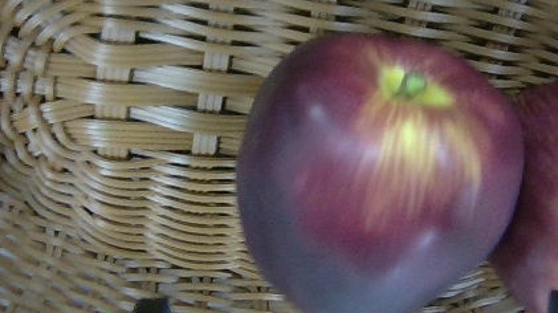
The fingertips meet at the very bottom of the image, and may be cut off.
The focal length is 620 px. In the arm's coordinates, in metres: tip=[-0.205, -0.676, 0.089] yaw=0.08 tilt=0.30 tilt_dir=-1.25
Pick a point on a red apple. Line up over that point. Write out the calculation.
Red apple: pixel (379, 162)
Spot straight below the gripper: (352, 294)
Gap right in the image: about 0.008 m
Gap up in the image: about 0.036 m
Image right, in the arm's axes = (cos(yaw), sin(yaw)) = (cos(0.08), sin(0.08)) = (0.997, 0.080)
Image up, in the arm's axes = (-sin(yaw), cos(yaw)) = (-0.080, 0.997)
Move = gap right * image right + gap up * image up = 0.008 * (0.997, 0.080) + 0.036 * (-0.080, 0.997) = (0.005, 0.037) m
Goal = tip + move = (-0.205, -0.676) + (0.005, 0.037) = (-0.200, -0.639) m
Distance to move = sqrt(0.005^2 + 0.037^2) = 0.037 m
Lined up already (within 0.02 m)? 0.037 >= 0.02, so no
